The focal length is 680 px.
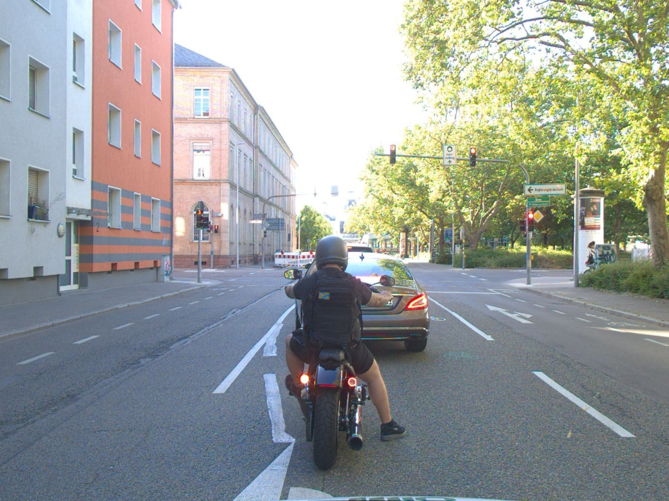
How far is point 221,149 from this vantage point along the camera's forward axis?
4850cm

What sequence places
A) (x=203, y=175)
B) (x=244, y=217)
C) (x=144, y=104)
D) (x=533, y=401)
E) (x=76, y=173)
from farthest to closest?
1. (x=244, y=217)
2. (x=203, y=175)
3. (x=144, y=104)
4. (x=76, y=173)
5. (x=533, y=401)

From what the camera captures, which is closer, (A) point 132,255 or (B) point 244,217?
(A) point 132,255

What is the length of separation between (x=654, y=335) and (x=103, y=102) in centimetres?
1844

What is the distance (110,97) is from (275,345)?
52.1 ft

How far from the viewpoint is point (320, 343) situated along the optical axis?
16.0 ft

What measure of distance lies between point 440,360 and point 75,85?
52.9 feet

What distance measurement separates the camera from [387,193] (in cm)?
7717

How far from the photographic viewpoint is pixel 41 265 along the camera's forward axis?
18516mm

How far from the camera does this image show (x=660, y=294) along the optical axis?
63.8ft

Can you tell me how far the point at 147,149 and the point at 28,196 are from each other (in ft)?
34.4

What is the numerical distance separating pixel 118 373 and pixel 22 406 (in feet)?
5.98

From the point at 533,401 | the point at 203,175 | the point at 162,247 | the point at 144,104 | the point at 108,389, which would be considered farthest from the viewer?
the point at 203,175

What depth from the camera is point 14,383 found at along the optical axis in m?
8.18

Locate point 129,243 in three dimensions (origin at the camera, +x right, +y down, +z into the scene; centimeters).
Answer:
(-765, -27, 2560)

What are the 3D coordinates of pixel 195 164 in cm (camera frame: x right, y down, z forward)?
(-996, -592, 4913)

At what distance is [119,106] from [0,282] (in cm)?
962

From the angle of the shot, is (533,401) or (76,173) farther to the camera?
(76,173)

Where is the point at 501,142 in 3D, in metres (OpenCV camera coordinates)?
(12.88, -7.98, 51.63)

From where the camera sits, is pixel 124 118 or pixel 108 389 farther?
pixel 124 118

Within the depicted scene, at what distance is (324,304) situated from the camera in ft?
15.8

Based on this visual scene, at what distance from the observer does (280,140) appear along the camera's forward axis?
78016mm

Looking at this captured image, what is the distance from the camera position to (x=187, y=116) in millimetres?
48573
